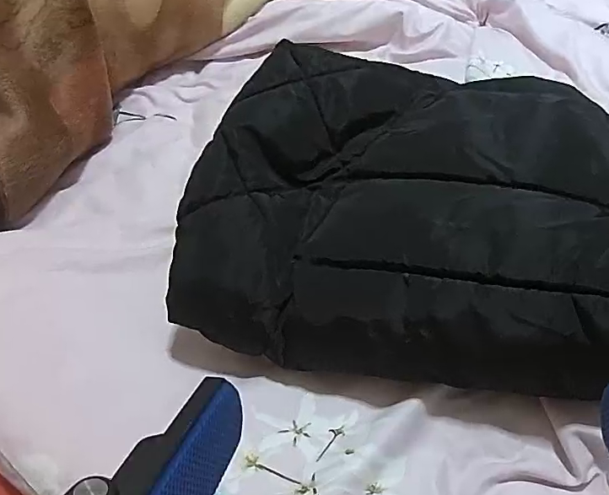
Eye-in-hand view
Between the surface at (449, 42) and the surface at (356, 283), which is at greater depth?
the surface at (449, 42)
Which sits in front relative to the camera, the surface at (429, 141) or the surface at (511, 38)?
the surface at (429, 141)
Would you say the surface at (162, 300) lies more than 300 millimetres from where the camera is? True or false?
true
